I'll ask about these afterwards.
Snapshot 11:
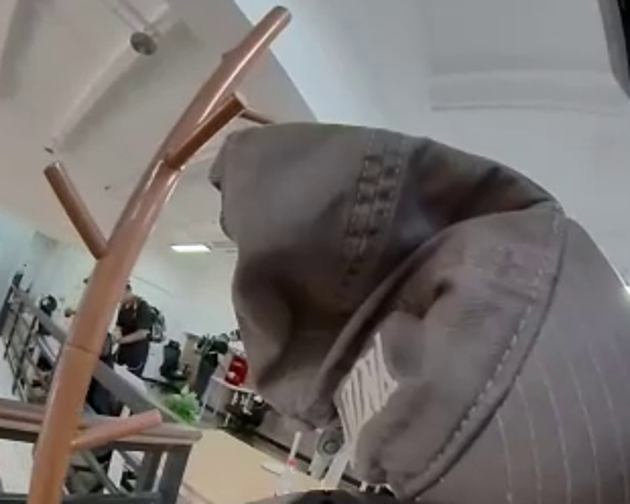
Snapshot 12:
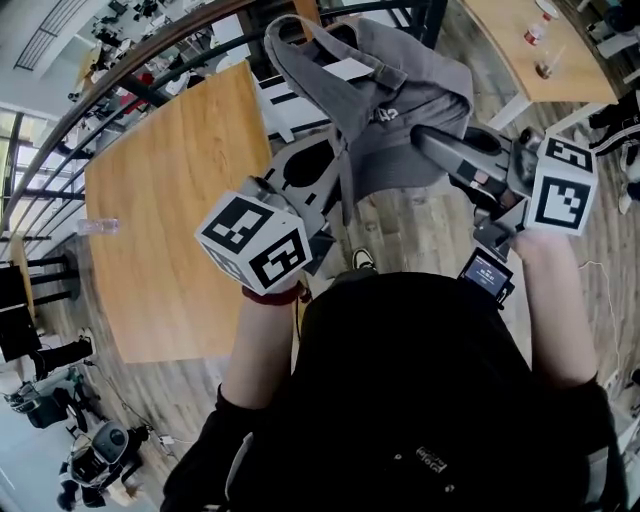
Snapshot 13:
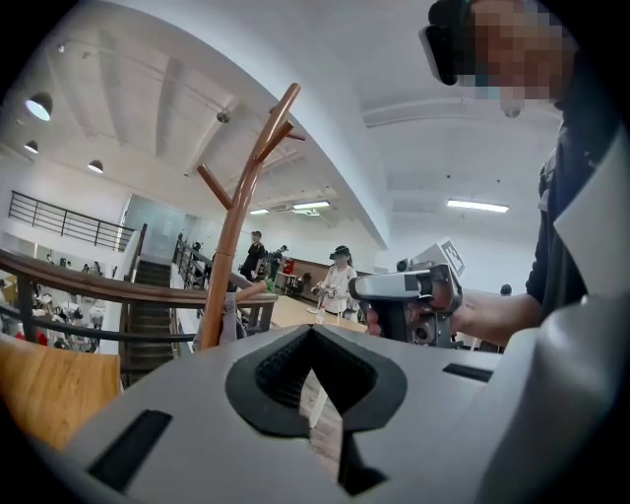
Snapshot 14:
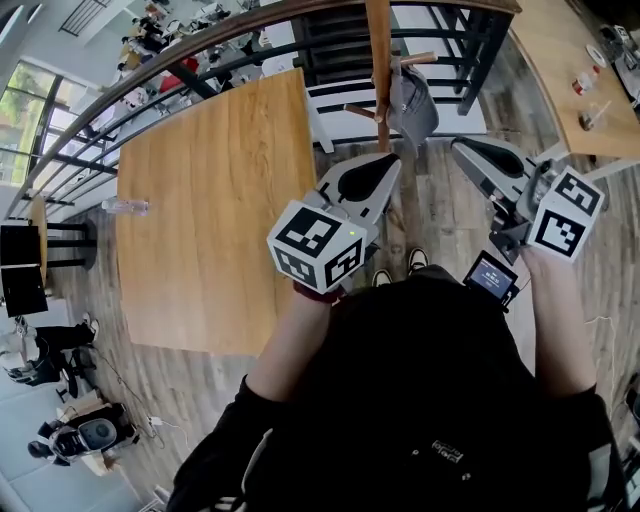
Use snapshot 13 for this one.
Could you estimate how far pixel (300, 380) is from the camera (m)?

about 0.085 m

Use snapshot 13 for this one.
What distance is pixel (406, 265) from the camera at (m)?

about 0.228 m

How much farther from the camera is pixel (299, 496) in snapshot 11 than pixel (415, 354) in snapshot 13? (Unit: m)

0.022 m

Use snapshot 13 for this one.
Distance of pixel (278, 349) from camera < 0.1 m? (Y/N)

Y

